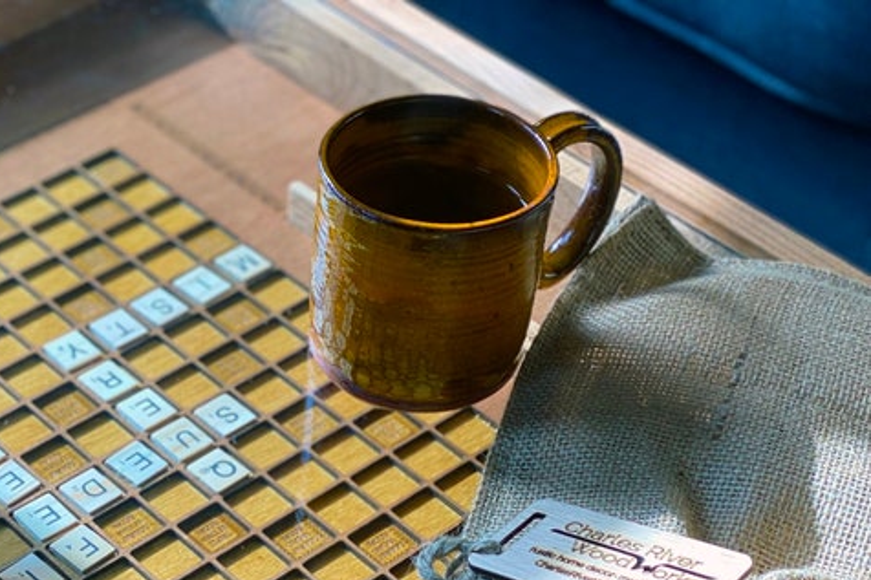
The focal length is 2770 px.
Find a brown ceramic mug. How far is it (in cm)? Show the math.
Position in the image: (443, 242)
Opposite edges: (348, 388), (557, 114)
Apparent span = √((557 - 348)² + (388 - 114)²) = 345 px
Actual span ≈ 12.6 cm
Distance = focal length × actual span / apparent span = 2770 × 12.6 / 345 = 101.2 cm
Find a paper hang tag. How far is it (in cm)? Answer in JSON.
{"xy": [613, 566], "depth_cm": 95.9}
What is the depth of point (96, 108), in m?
1.23
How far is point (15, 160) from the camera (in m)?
1.20
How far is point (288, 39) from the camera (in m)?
1.24
